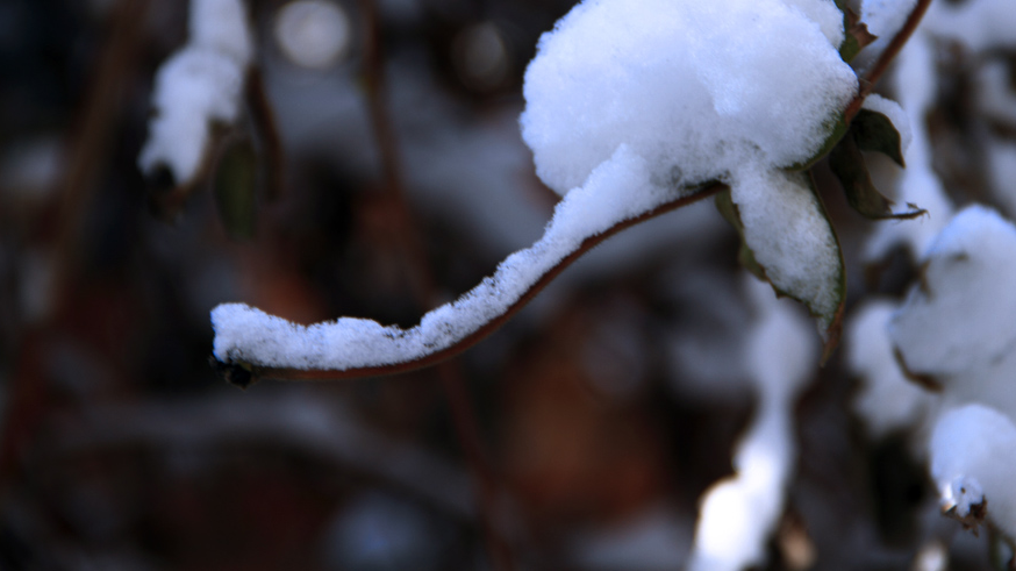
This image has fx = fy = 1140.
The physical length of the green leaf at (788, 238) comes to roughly 0.033 m.
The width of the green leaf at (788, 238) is 0.017 m.
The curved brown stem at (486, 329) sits 0.191 m from the camera.
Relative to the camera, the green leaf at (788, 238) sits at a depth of 0.199 m.
